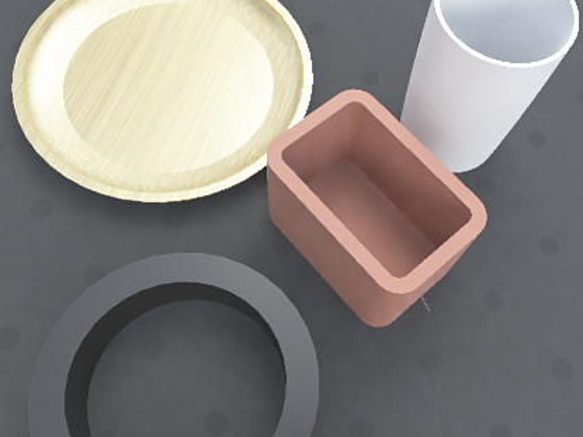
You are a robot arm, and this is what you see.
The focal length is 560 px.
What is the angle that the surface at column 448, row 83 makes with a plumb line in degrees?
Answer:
1 degree.
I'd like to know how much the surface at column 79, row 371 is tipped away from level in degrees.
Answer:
90 degrees.
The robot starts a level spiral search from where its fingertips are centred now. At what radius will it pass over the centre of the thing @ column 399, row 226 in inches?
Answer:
4 in.
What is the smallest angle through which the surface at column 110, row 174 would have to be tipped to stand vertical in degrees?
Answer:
69 degrees.
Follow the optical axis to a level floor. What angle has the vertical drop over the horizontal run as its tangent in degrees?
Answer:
66 degrees.
